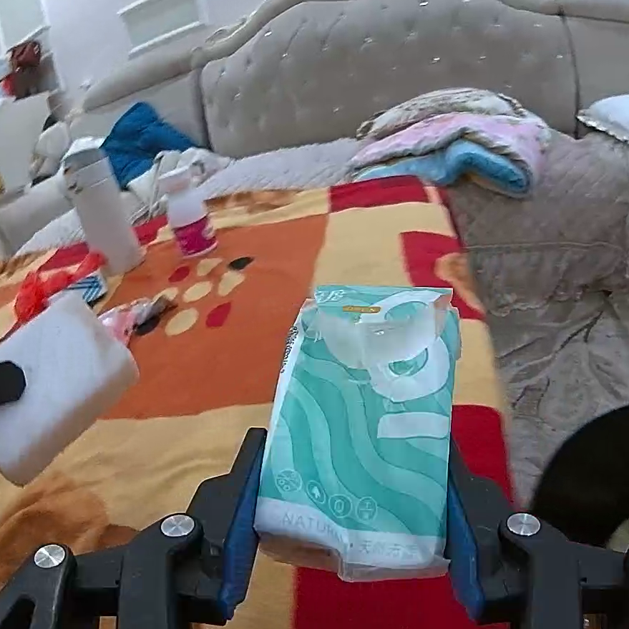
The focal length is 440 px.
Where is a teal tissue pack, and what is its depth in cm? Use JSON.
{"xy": [355, 466], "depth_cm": 9.8}
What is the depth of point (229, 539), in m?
0.078
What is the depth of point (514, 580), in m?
0.066
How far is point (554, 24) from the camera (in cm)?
124.3
